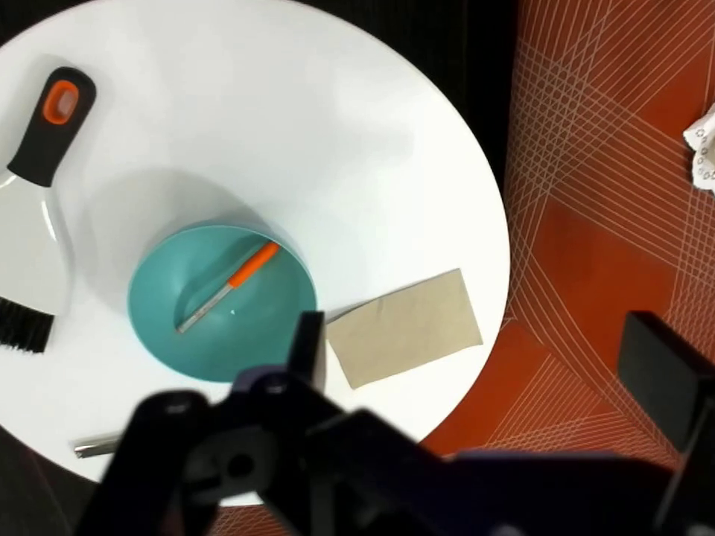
How far off is point <329, 403> from point <11, 496>, in inches?
=> The Euclidean distance from point <11, 496> to point <329, 403> measures 69.7 in.
Distance between point <310, 496> and point <336, 171> please
[inches]
=> Point <310, 496> and point <336, 171> are 18.0 in apart.
Tell me how far into the scene point <87, 383> sits, measured from the camera. [inches]
=> Along the camera's viewing axis, point <87, 383> is 23.9 in out.
Which is the more faraway one, point <268, 61> or point <11, 496>?
=> Between point <268, 61> and point <11, 496>, the more distant from the lens is point <11, 496>.
Estimate how far point <268, 61> lies from point <585, 117> in the physical scene. [inches]
=> The Euclidean distance from point <585, 117> to point <268, 61> measures 22.2 in.
What depth does the camera see point <585, 117> at, in inches?
=> The distance from the camera to point <585, 117> comes out to 33.1 in.
